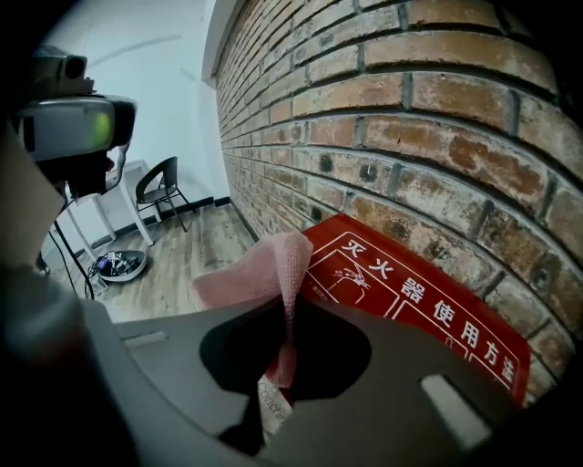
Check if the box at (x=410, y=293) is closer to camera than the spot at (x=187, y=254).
yes
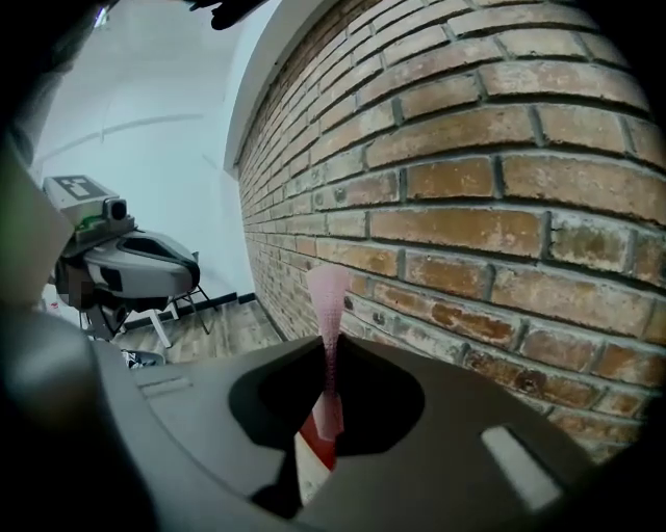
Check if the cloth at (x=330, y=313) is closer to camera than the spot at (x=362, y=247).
yes
